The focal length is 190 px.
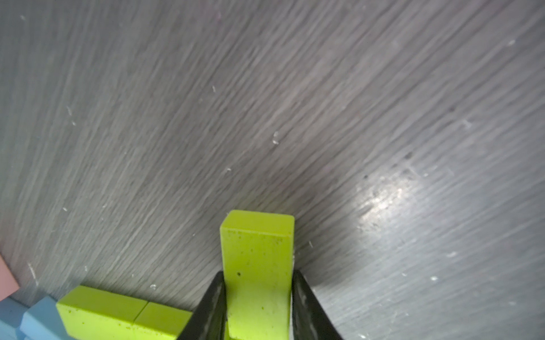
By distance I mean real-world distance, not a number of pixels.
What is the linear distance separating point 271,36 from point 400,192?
7.1cm

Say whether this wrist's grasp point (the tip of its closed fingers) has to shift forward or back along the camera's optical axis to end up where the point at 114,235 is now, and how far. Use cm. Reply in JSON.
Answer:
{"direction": "forward", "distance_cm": 1.9}

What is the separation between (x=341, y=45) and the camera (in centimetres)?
6.3

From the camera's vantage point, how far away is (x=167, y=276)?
115mm

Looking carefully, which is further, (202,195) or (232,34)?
(202,195)

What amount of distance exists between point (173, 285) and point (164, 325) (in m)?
0.021

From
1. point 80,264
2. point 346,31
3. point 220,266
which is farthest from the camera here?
point 80,264

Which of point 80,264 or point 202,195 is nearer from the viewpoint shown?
point 202,195

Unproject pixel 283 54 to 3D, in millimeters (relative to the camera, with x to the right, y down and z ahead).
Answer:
(7, -38, 67)

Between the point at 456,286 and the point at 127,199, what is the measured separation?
0.519 ft

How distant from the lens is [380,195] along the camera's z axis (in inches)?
2.90

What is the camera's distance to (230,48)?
0.070 meters

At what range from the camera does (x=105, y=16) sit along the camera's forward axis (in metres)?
0.077

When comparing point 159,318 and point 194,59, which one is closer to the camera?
point 194,59

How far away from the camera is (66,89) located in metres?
0.091

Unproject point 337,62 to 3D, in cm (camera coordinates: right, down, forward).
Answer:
(2.5, -3.4, 6.4)

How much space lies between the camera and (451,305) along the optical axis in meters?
0.081

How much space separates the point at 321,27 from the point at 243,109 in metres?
0.037

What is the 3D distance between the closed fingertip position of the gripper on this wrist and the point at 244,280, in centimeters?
1.9

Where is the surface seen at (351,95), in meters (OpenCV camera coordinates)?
(0.030, -0.024, 0.066)

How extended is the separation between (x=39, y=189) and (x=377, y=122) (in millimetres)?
187

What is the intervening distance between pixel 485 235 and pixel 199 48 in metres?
0.125

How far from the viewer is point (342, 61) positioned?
0.064 metres

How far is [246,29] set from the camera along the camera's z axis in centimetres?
6.7

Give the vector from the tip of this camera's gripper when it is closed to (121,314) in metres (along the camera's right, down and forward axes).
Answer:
(-0.089, 0.033, 0.023)

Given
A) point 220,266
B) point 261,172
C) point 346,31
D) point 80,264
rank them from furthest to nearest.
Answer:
point 80,264 → point 220,266 → point 261,172 → point 346,31

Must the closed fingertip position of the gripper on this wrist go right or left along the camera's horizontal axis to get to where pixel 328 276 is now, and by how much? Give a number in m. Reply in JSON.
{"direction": "right", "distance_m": 0.030}
